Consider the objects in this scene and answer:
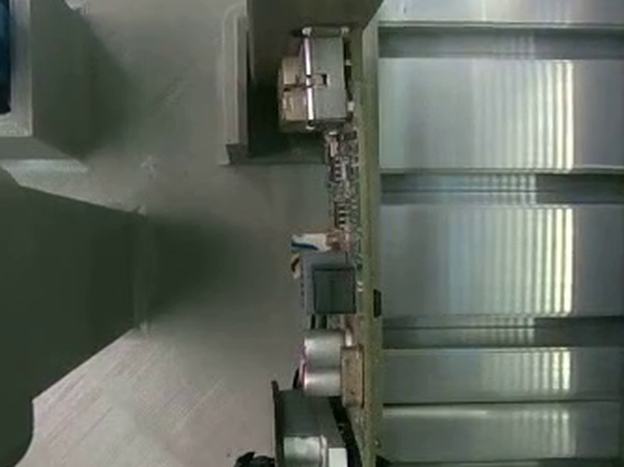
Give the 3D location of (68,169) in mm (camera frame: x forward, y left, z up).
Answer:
(189, 63, 17)

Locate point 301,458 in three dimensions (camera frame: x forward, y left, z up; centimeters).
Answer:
(12.1, 0.2, -3.8)

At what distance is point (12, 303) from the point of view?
64 millimetres

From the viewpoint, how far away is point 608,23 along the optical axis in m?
0.205

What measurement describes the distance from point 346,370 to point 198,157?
84 mm

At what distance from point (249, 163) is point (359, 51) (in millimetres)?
78

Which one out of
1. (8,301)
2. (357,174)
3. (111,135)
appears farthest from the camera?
(111,135)

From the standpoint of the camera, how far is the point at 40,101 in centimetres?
15.5

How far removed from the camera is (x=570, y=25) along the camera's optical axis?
204 millimetres

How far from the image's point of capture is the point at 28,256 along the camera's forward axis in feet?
0.236

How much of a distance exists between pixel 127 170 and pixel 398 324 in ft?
0.274

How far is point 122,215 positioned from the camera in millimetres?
180

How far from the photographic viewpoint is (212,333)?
194 millimetres

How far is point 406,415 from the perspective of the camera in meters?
0.202

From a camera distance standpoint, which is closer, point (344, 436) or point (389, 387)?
point (344, 436)

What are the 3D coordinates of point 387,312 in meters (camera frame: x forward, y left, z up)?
(0.202, -0.021, -0.022)

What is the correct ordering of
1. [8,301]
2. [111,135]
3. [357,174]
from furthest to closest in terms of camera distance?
[111,135]
[357,174]
[8,301]

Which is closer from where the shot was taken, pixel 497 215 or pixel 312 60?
pixel 312 60

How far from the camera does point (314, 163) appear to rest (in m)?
0.195

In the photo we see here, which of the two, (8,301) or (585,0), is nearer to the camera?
(8,301)

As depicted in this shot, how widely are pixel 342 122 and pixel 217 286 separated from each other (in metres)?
0.081
